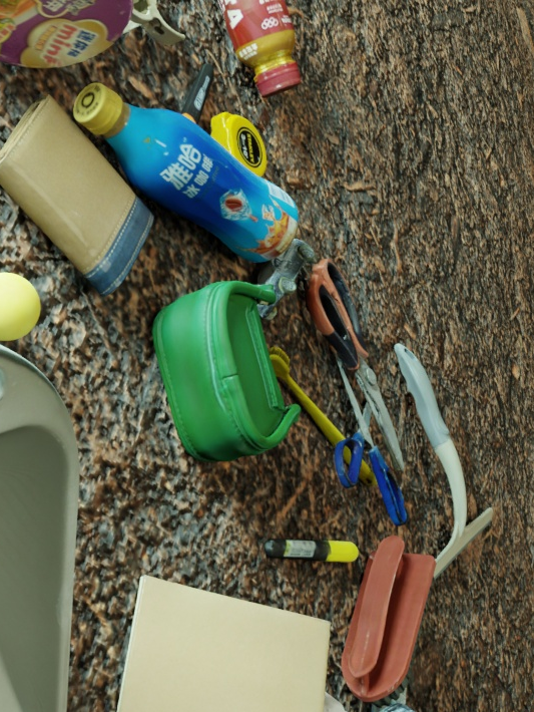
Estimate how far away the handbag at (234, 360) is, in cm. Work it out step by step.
Opposite edges: (208, 285), (243, 456)
Actual size across the view ≈ 13.2 cm
Size in the image = √((243 − 208)² + (456 − 285)²) = 175 px
Focal length ≈ 920 px
Depth = focal length × actual size ÷ size in the image = 920 × 13.2 ÷ 175 = 69.4 cm
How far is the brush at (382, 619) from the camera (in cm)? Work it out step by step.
Opposite edges: (402, 539), (357, 698)
Actual size across the view ≈ 14.4 cm
Size in the image = √((402 − 357)² + (698 − 539)²) = 165 px
Depth = focal length × actual size ÷ size in the image = 920 × 14.4 ÷ 165 = 80.3 cm
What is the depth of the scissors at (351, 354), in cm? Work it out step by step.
Opposite edges: (317, 262), (401, 471)
Actual size across the view ≈ 21.2 cm
Size in the image = √((401 − 317)² + (471 − 262)²) = 225 px
Depth = focal length × actual size ÷ size in the image = 920 × 21.2 ÷ 225 = 86.7 cm
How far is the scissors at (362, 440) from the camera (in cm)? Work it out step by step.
Opposite edges: (373, 372), (391, 520)
Actual size across the view ≈ 13.9 cm
Size in the image = √((391 − 373)² + (520 − 372)²) = 149 px
Depth = focal length × actual size ÷ size in the image = 920 × 13.9 ÷ 149 = 85.8 cm
